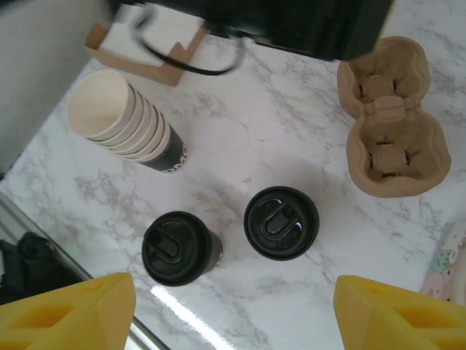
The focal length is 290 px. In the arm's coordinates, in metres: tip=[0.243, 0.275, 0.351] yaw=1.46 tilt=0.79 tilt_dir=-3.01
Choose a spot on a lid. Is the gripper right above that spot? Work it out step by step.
Lid: pixel (280, 215)
Spot straight below the gripper: (293, 280)
Offset right in the image: about -0.004 m
Offset up in the image: about 0.071 m
Image right, in the arm's axes = (cos(yaw), sin(yaw)) = (cos(1.46), sin(1.46)) = (0.111, 0.994)
Image up, in the arm's axes = (-sin(yaw), cos(yaw)) = (-0.994, 0.111)
Move = offset right * image right + offset up * image up = -0.004 * (0.111, 0.994) + 0.071 * (-0.994, 0.111) = (-0.071, 0.004) m
New position = tip + move = (0.243, 0.275) + (-0.071, 0.004) = (0.172, 0.279) m
Distance to move = sqrt((-0.071)^2 + 0.004^2) = 0.071 m
Lined up (within 0.02 m)? 0.071 >= 0.02, so no
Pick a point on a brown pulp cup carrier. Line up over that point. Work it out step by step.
Brown pulp cup carrier: pixel (397, 152)
Spot straight below the gripper: (293, 280)
Offset right in the image: about 0.149 m
Offset up in the image: about 0.160 m
Image right, in the arm's axes = (cos(yaw), sin(yaw)) = (cos(1.46), sin(1.46)) = (0.111, 0.994)
Image up, in the arm's axes = (-sin(yaw), cos(yaw)) = (-0.994, 0.111)
Move = offset right * image right + offset up * image up = 0.149 * (0.111, 0.994) + 0.160 * (-0.994, 0.111) = (-0.143, 0.166) m
New position = tip + move = (0.243, 0.275) + (-0.143, 0.166) = (0.100, 0.441) m
Distance to move = sqrt((-0.143)^2 + 0.166^2) = 0.219 m
Lined up already (within 0.02 m)? 0.219 >= 0.02, so no
